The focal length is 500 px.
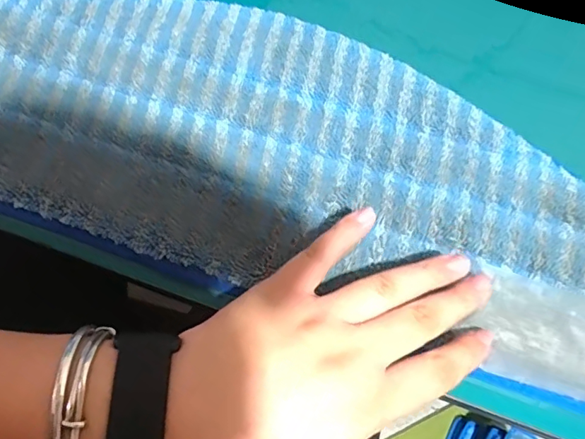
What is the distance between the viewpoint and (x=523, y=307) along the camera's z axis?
27.0cm

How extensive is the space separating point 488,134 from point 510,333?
10.9cm

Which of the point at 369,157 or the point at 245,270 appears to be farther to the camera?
the point at 369,157

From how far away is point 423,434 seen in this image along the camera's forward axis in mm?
980

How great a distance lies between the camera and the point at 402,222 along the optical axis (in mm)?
275

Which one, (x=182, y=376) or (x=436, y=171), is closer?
(x=182, y=376)

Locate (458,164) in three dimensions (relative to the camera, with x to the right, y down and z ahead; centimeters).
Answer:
(8.8, -3.0, 28.9)

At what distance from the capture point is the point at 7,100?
0.251 meters

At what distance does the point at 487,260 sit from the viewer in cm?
27.7

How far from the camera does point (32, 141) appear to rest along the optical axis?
0.249 m

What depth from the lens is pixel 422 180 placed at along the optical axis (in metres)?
0.283

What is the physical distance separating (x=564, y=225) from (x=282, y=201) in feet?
0.493

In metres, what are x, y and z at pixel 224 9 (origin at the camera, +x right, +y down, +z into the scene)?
(-0.041, -0.125, 0.294)

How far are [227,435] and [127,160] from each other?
14.7cm

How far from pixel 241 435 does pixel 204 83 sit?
0.605 feet

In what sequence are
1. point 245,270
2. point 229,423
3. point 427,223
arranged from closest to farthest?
1. point 229,423
2. point 245,270
3. point 427,223

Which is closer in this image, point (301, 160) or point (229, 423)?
point (229, 423)

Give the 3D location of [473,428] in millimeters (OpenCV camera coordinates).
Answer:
(316, 374, 951)

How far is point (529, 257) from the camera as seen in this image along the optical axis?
0.281 metres

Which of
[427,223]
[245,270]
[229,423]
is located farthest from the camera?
[427,223]

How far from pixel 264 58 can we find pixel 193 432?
20.2cm

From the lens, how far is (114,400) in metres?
0.181
